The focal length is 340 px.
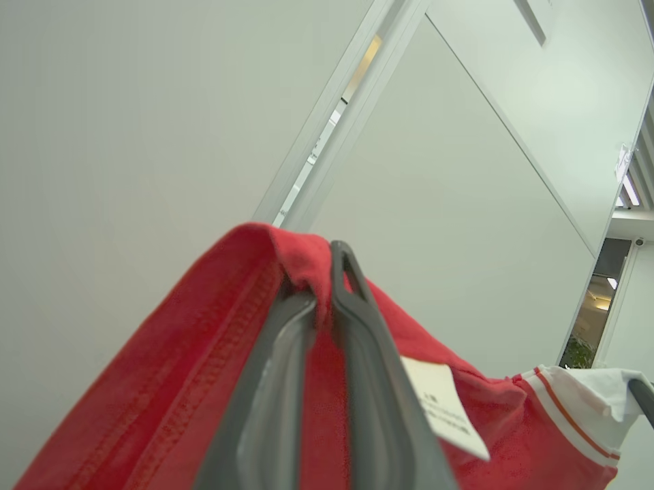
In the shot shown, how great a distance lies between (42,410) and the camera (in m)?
0.34

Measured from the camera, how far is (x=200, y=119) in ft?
1.29

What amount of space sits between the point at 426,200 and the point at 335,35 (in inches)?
12.24

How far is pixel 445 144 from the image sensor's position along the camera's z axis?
61.3 centimetres

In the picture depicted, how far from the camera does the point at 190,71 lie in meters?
0.38

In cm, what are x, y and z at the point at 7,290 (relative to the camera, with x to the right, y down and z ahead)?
(-31.7, 4.6, 30.8)

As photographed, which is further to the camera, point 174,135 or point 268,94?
point 268,94

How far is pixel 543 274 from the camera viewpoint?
85.1 cm

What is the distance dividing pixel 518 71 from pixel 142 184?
0.75 m

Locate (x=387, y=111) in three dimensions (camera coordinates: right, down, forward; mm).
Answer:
(98, -219, 539)

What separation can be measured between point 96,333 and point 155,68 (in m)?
0.30

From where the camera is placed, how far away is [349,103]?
1.688ft

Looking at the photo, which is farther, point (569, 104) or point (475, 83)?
point (569, 104)

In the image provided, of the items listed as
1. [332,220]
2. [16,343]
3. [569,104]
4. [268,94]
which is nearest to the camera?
[16,343]

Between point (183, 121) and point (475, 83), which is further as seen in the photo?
point (475, 83)

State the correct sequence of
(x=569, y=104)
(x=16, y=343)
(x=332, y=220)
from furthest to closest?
(x=569, y=104) → (x=332, y=220) → (x=16, y=343)

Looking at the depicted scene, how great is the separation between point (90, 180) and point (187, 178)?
10.1 cm

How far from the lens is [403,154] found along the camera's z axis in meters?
0.57

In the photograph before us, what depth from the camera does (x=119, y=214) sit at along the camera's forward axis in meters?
0.35

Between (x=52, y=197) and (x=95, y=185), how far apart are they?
1.60 inches

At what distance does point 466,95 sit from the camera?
2.053 feet

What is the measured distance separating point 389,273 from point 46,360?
1.568ft

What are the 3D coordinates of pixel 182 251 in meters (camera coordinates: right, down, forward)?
(-0.174, 0.008, 0.394)
